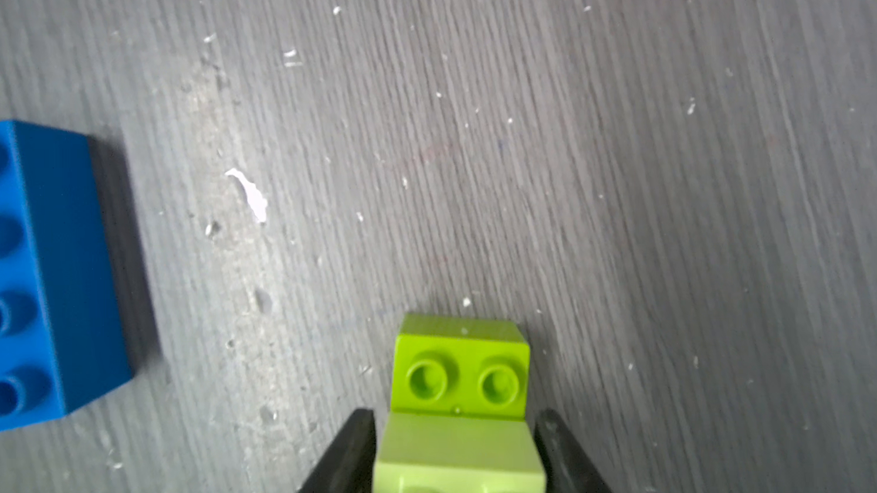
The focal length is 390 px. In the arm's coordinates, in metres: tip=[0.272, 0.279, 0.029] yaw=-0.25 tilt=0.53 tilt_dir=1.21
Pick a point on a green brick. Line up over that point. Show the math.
Green brick: at (459, 482)
Going straight down, the gripper lands at: (471, 427)
Error right in the picture ≈ -0.003 m
Error up in the picture ≈ 0.001 m
Picture right, in the arm's axes = (cos(yaw), sin(yaw)) = (cos(-0.25), sin(-0.25)) = (0.969, -0.247)
Picture up, in the arm's axes = (-sin(yaw), cos(yaw)) = (0.247, 0.969)
Move = error right * picture right + error up * picture up = -0.003 * (0.969, -0.247) + 0.001 * (0.247, 0.969) = (-0.003, 0.002) m
Target = tip + move = (0.272, 0.279) + (-0.003, 0.002) = (0.269, 0.281) m
Length of the move = sqrt((-0.003)^2 + 0.002^2) = 0.004 m
Lined up already (within 0.02 m)? 0.004 < 0.02, so yes
